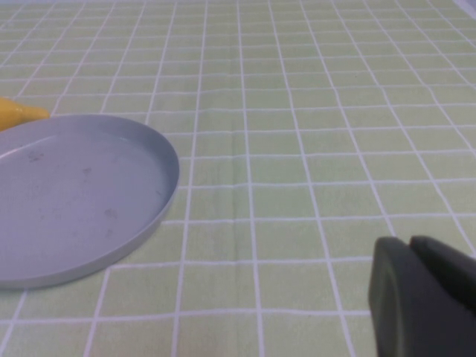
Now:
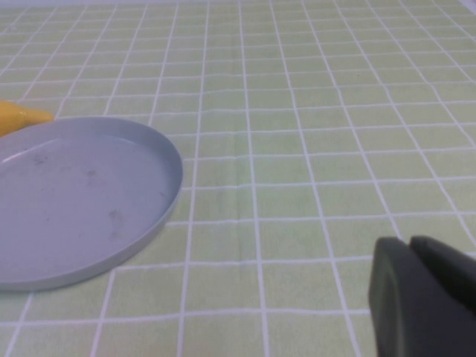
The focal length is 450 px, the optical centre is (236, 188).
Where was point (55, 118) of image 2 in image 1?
[51, 115]
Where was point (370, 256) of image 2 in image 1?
[366, 257]
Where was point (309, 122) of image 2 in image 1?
[306, 122]
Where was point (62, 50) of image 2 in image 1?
[59, 47]
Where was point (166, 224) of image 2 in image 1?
[162, 222]
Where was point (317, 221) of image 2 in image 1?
[314, 221]
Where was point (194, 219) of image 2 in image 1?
[190, 218]
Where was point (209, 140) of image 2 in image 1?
[206, 140]
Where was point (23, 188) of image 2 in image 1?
[18, 185]
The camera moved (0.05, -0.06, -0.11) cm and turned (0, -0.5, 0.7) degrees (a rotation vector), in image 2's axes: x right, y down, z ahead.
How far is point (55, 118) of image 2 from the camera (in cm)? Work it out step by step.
In image 1: (51, 115)
Lens distortion: small
Without the rotation = (51, 115) rotated by (0, 0.5, -0.7) degrees = (55, 117)
Disparity in y = 117 - 118 = -1 px, too small to triangulate
Estimated depth ~ 48.9 cm
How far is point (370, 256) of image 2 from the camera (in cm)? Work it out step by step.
In image 1: (366, 257)
Lens distortion: small
Without the rotation = (366, 257) rotated by (0, 0.5, -0.7) degrees = (371, 256)
Disparity in x = 371 - 370 = 1 px, too small to triangulate
Estimated depth ~ 31.5 cm
